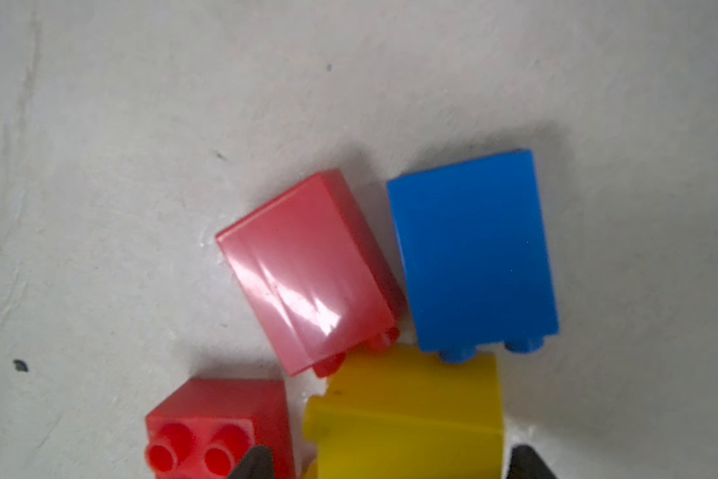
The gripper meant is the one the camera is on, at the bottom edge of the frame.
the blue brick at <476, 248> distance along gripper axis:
2.6 cm
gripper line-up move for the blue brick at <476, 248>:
Right: 2.1 cm / up: 3.8 cm
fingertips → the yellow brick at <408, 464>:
0.6 cm
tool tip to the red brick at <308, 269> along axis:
3.1 cm
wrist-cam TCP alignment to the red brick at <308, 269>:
Left: 1.9 cm / up: 3.0 cm
